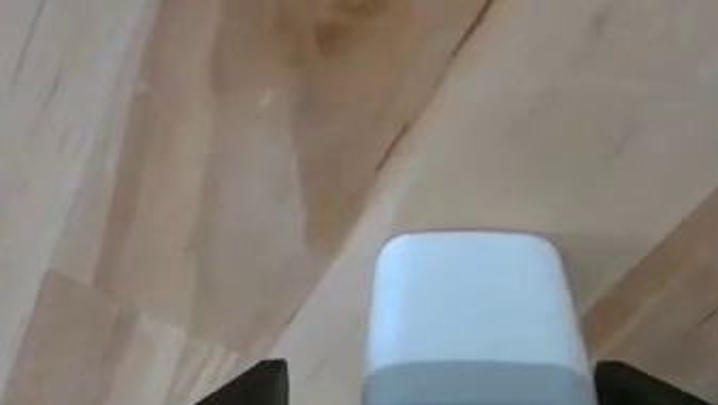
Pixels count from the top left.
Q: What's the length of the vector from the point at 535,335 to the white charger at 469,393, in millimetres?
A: 14 mm
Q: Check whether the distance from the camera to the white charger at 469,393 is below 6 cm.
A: No
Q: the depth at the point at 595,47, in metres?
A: 0.098 m
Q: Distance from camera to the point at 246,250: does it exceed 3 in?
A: Yes
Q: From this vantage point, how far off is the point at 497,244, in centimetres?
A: 11.1 cm
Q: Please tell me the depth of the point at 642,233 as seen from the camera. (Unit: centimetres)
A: 11.3 cm
